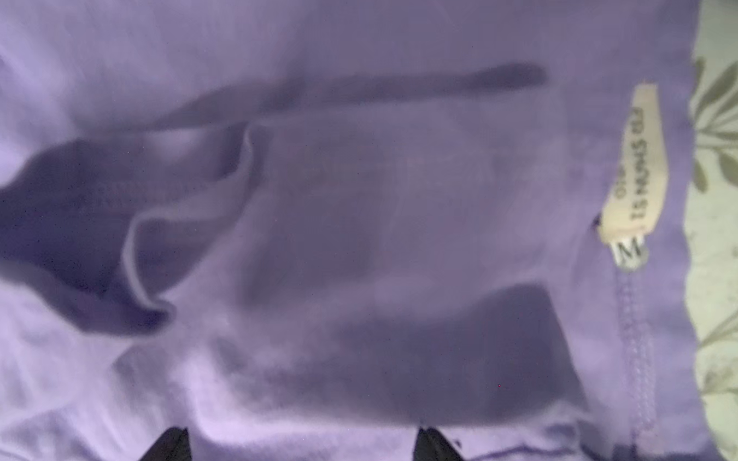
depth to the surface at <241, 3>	97 millimeters
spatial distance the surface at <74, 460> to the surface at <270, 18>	135 millimeters
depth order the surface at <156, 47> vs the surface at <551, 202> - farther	The surface at <551, 202>
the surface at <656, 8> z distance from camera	115 millimeters
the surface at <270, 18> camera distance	99 millimeters
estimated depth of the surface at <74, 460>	96 millimeters
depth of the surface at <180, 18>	95 millimeters
